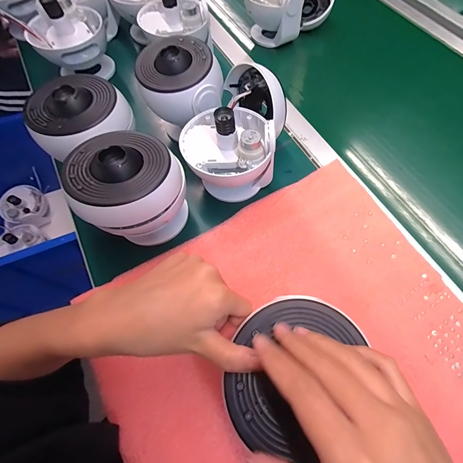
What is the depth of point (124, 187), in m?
0.266
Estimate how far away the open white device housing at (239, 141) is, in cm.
37.9
